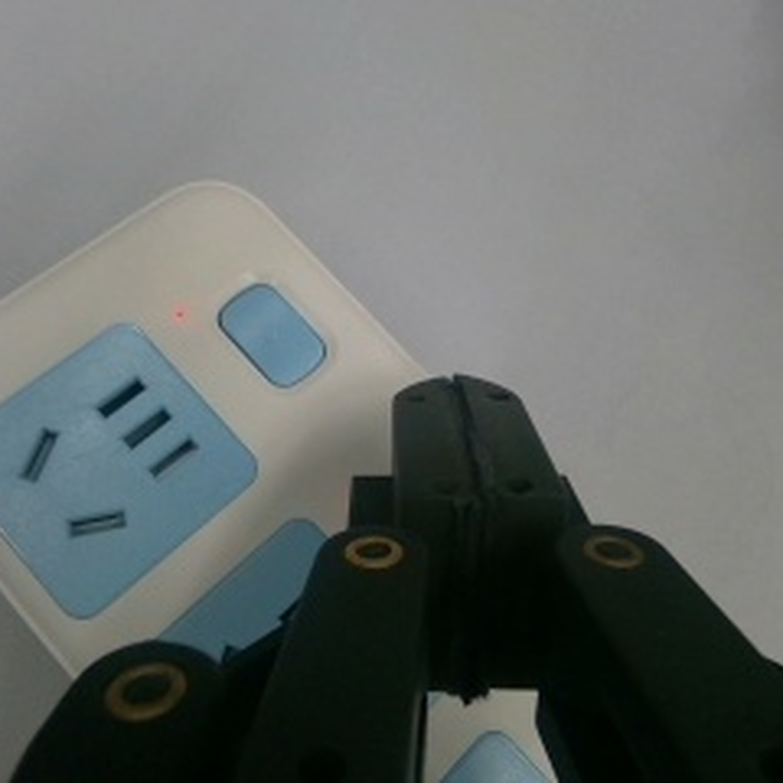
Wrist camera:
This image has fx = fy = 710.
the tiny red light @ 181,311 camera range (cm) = 12
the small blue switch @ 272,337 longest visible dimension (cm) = 2
